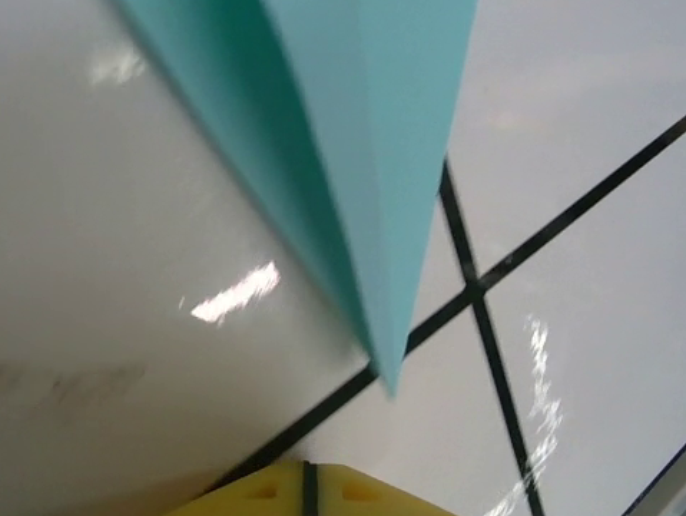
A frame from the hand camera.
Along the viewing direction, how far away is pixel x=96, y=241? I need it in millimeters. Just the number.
68
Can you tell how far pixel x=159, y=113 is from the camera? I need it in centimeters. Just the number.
7.0
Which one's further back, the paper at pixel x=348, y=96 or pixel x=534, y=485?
pixel x=534, y=485
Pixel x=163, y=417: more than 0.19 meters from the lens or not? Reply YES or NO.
NO
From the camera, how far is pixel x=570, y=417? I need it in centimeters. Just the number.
13.6
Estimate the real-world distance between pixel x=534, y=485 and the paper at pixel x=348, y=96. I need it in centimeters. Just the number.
10.2
